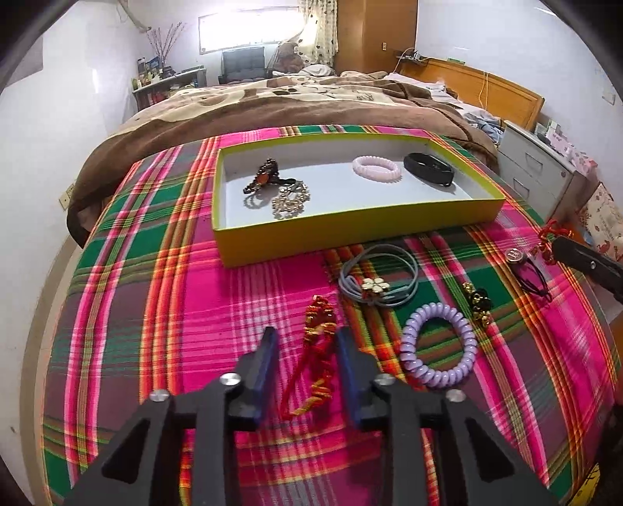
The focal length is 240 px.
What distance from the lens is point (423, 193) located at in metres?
0.223

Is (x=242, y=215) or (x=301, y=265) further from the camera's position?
(x=242, y=215)

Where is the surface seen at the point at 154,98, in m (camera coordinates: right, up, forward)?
(-1.604, 1.806, 1.593)

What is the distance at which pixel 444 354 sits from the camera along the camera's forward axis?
4.68 inches

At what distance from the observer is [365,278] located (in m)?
0.154

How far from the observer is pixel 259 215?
192 millimetres

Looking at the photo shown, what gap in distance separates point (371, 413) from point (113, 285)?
196 millimetres

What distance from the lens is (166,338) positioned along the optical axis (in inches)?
4.82

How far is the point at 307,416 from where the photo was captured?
10.1 centimetres

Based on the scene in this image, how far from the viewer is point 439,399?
0.219ft

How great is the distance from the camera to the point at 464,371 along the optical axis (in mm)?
105

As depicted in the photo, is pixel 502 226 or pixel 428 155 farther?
pixel 428 155

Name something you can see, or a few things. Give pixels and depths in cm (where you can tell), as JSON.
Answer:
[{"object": "brown hair clip", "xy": [263, 177], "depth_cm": 19.7}, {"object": "plaid-covered worktop", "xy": [156, 296], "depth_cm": 14.1}, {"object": "black band", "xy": [428, 168]}, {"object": "red-and-gold knotted cord", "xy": [319, 350]}, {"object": "purple coil hair tie", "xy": [438, 346]}, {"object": "pink bead bracelet", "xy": [377, 167]}]

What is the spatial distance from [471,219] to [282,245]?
7.14 inches

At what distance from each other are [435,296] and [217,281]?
0.483 feet

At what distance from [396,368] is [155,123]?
881 mm

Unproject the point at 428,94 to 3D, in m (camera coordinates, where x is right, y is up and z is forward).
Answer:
(0.721, 1.070, 1.004)

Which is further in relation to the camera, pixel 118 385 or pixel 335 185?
pixel 335 185
